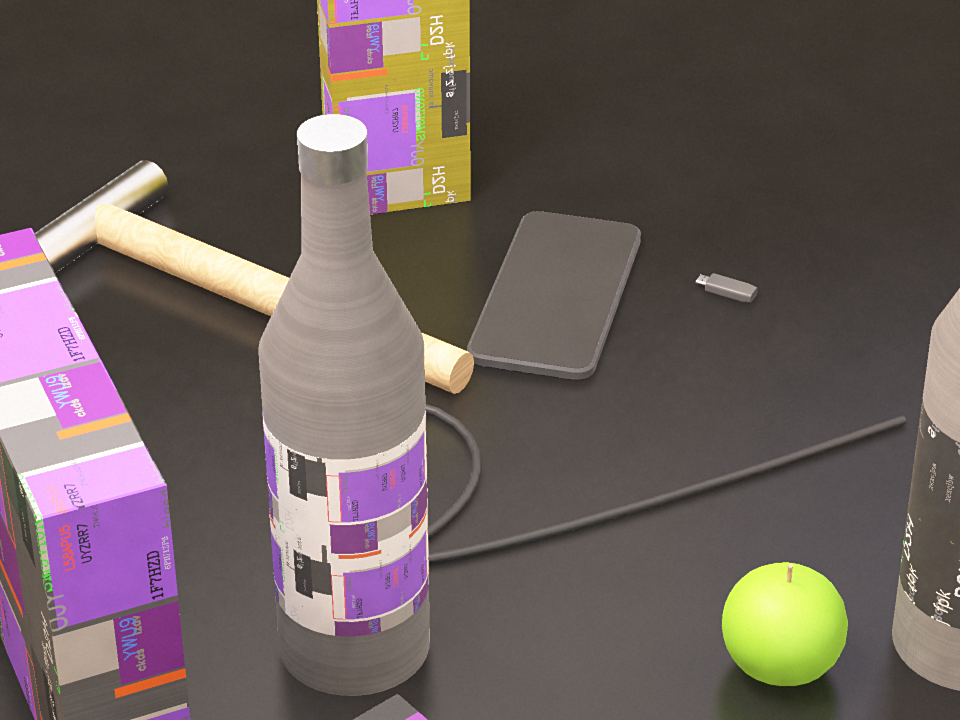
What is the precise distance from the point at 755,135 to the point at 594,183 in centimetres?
12.2

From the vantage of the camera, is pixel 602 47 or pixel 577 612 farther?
pixel 602 47

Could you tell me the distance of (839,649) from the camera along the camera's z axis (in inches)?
48.13

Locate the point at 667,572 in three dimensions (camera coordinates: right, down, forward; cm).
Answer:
(9.7, 11.0, 130.9)

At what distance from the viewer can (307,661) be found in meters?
1.233

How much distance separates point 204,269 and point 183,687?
1.332 feet

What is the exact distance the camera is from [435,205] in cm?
158.3

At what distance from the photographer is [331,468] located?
1.150 m

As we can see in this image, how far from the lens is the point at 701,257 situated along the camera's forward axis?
5.044 ft

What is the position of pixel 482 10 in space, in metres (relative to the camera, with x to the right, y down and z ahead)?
(0.002, -0.247, 1.782)

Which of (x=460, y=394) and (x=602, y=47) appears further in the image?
(x=602, y=47)

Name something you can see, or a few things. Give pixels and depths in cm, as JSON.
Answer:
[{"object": "bottle", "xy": [345, 439], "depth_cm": 114.0}]

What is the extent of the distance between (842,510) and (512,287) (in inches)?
10.29

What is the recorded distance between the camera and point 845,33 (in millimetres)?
1755

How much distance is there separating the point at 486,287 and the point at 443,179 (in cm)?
9.5

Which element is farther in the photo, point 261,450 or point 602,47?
point 602,47

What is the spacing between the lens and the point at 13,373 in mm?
1133

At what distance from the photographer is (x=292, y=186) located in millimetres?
1601
